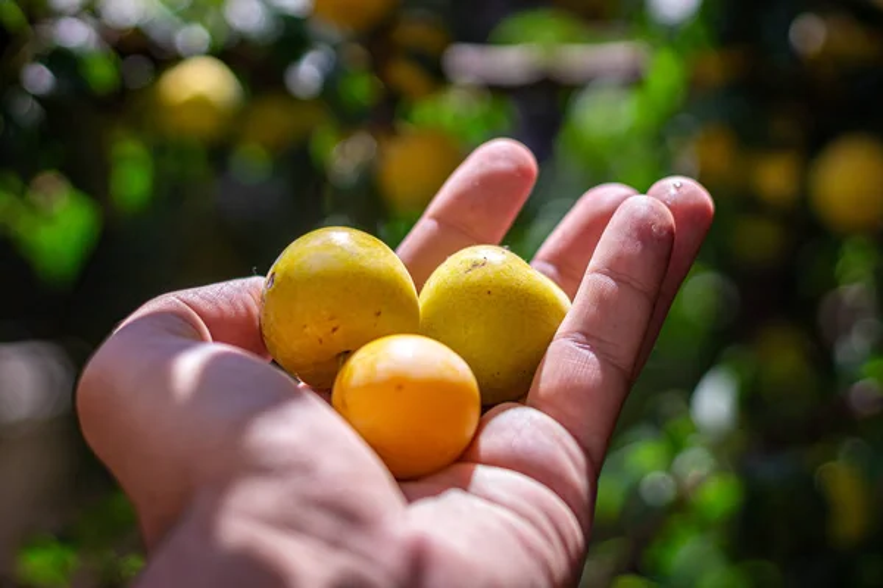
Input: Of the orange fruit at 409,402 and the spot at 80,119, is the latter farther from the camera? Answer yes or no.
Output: Yes
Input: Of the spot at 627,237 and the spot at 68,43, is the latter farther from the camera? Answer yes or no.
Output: Yes
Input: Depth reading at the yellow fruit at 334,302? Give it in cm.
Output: The camera is 40.6 cm from the yellow fruit at 334,302.
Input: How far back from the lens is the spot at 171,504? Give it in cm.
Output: It's roughly 35.5 cm from the lens.
